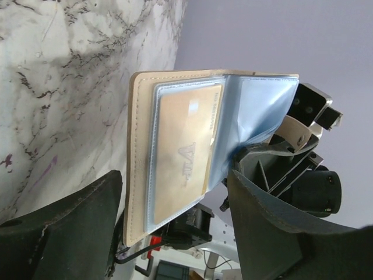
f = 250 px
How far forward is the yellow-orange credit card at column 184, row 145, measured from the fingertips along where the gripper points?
0.021 m.
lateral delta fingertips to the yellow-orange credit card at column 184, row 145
0.006 m to the right.
